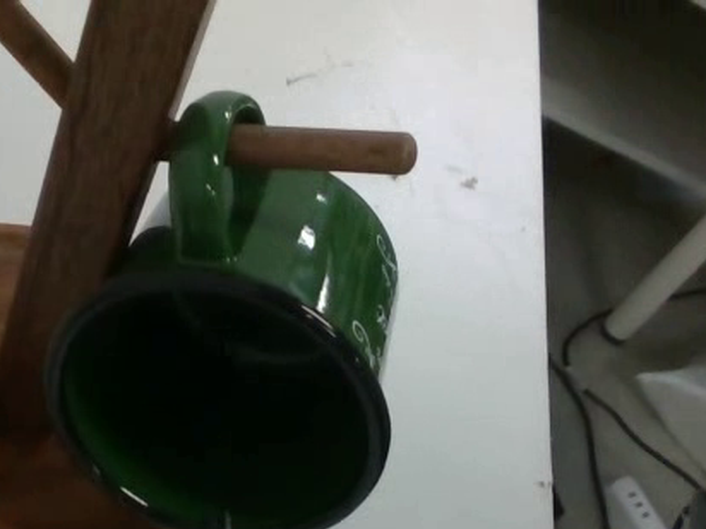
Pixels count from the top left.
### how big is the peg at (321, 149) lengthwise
1.8 in

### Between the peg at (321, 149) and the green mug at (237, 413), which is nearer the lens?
The peg

